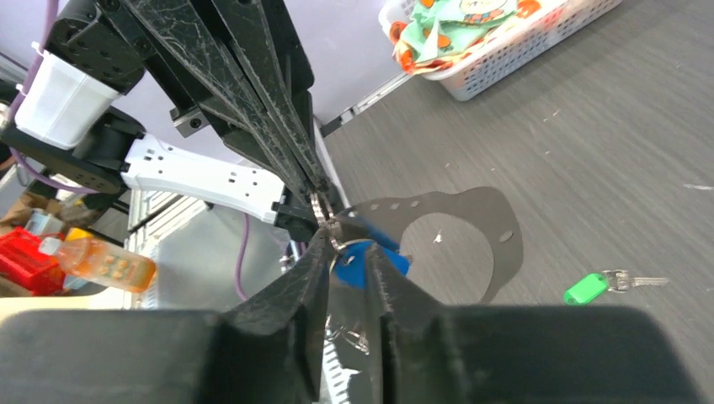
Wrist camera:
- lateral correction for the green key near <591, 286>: Right 26.7 centimeters
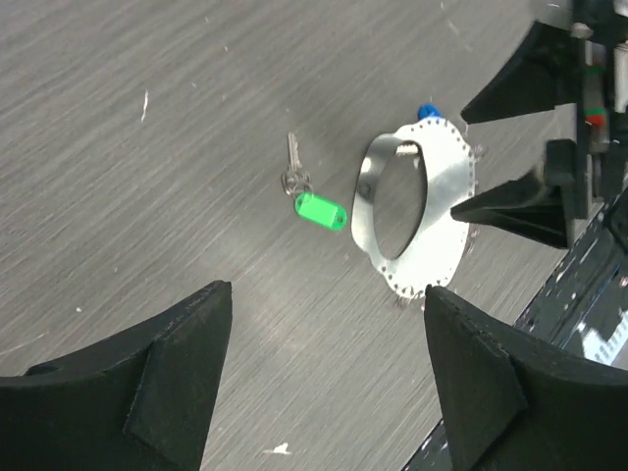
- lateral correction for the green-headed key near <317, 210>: Left 1.1 centimeters
